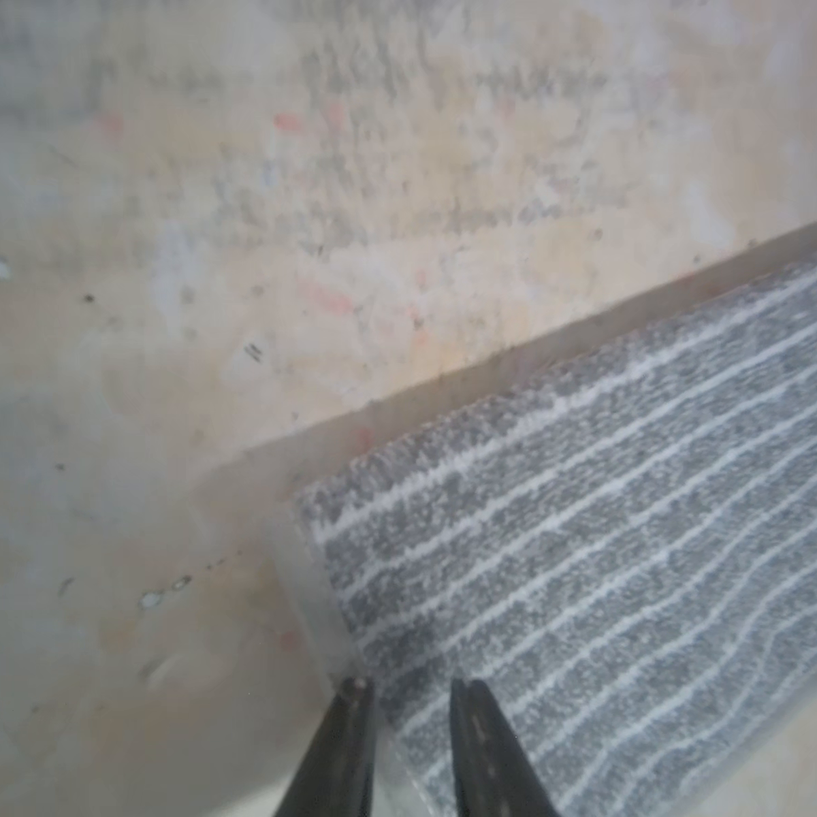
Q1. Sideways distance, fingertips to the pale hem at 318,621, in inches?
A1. left: 0.7 in

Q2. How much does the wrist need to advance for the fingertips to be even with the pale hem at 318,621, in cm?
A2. 1.0 cm

